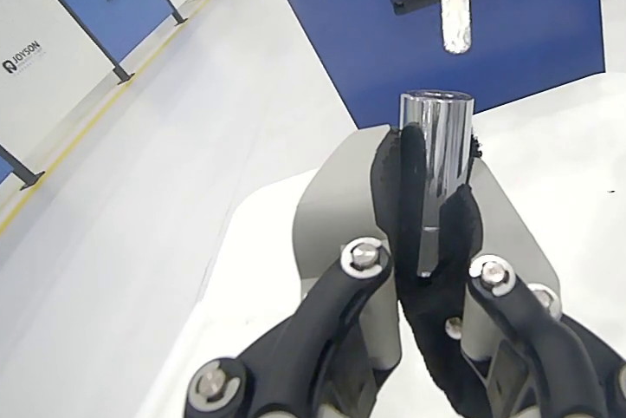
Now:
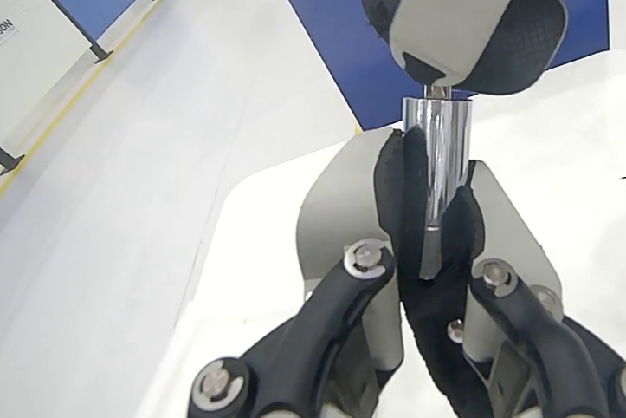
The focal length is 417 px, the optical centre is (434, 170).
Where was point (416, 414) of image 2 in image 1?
[405, 412]
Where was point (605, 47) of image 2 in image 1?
[600, 69]
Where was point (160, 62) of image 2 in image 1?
[179, 85]
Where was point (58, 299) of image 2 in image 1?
[69, 312]
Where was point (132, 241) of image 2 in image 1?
[144, 256]
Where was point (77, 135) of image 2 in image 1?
[96, 153]
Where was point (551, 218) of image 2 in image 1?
[541, 229]
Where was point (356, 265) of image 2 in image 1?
moved
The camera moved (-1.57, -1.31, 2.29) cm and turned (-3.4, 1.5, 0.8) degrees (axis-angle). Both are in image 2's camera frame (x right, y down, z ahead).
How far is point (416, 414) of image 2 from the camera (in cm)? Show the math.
Match in image 1: (405, 412)
Lens distortion: small
Without the rotation = (405, 412) rotated by (3.4, -1.5, -0.8) degrees = (398, 381)
Parallax in y = 381 - 414 = -33 px
Pixels from centre = 381 - 170 = 211 px
Depth = (focal length × move down - pixels from centre × move ahead) / parallax = (417 × (-1.31) - 211 × 2.29) / (-33) = (-546.27 - 483.19) / (-33) = -1029.46 / (-33) = 31.2 cm
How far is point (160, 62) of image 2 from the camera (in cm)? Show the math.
Match in image 1: (179, 85)
Lens distortion: too large to triangulate
Depth ≈ 303.4 cm
